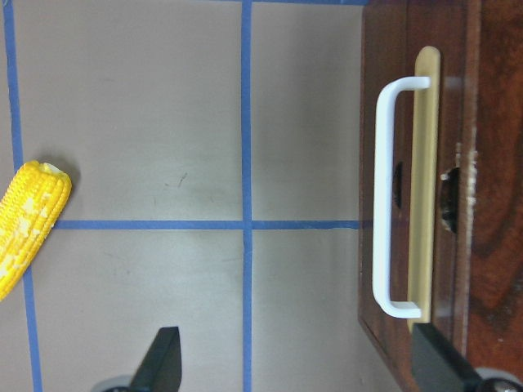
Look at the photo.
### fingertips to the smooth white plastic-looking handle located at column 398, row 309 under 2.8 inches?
No

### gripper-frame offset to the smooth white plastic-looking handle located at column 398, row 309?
3.2 inches to the right, 1.3 inches down, 4.1 inches forward

